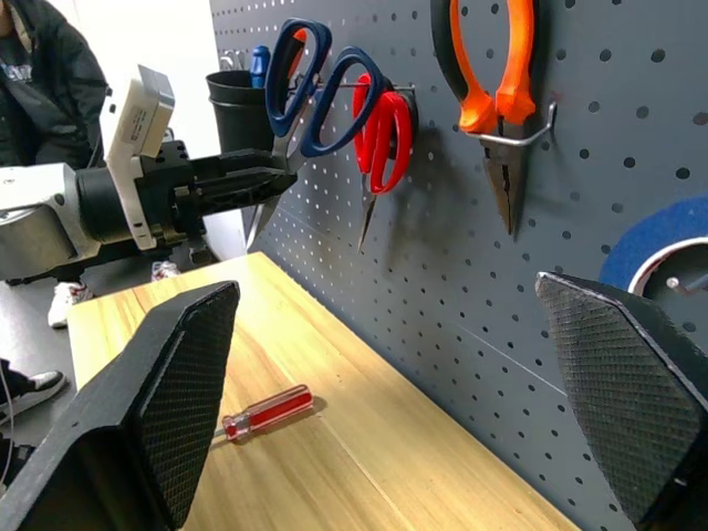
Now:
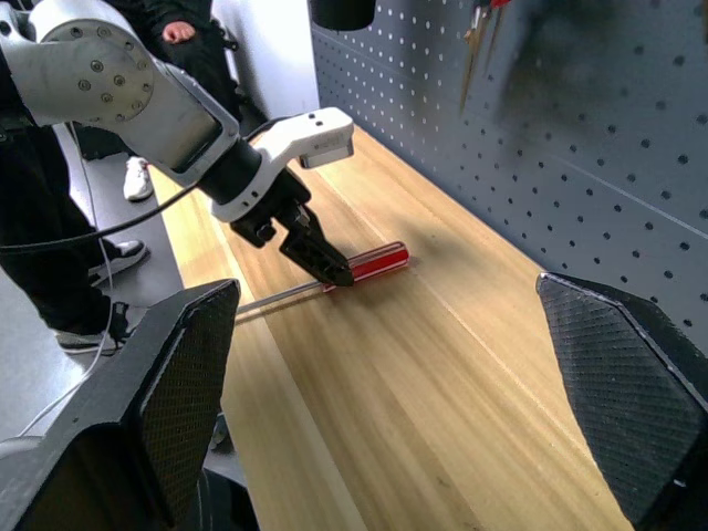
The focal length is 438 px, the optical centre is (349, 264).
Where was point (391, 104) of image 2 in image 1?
[303, 250]
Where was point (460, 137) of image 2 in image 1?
[360, 283]
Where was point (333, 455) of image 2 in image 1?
out of view
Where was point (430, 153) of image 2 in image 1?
[338, 294]
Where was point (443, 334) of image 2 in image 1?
[340, 479]
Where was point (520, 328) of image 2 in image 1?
[412, 467]
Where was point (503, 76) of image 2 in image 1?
[385, 239]
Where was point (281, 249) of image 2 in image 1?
hidden
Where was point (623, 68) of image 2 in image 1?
[465, 243]
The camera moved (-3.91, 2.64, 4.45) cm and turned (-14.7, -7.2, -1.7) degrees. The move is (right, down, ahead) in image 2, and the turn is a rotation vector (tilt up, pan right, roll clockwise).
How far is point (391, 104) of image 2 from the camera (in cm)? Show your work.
Same point in image 1: (303, 250)
Lens distortion: small
With the camera's turn undone = (303, 250) rotated by (14.7, 7.2, 1.7) degrees = (360, 134)
Parallax in x = 360 - 391 = -31 px
Pixels from centre = 360 - 349 = 11 px
Depth = (focal length * move right - pixels from centre * move ahead) / parallax = (438 * (-3.91) - 11 * 4.45) / (-31) = (-1712.58 - 48.95) / (-31) = -1761.53 / (-31) = 56.8 cm
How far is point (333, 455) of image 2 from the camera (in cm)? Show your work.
Same point in image 1: out of view, so can't triangulate
Estimated depth ~ 28.7 cm
